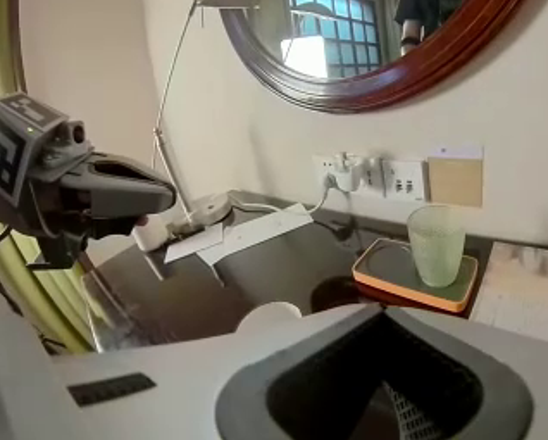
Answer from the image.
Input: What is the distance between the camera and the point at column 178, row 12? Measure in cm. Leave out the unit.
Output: 87.0
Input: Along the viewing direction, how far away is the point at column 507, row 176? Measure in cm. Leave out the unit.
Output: 29.2
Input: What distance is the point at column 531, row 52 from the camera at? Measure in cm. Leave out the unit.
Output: 18.1
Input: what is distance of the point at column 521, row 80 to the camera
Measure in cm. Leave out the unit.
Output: 21.0
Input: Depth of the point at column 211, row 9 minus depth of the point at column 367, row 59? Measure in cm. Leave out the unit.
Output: 32.3
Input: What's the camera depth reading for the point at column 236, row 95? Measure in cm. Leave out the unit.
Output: 77.1
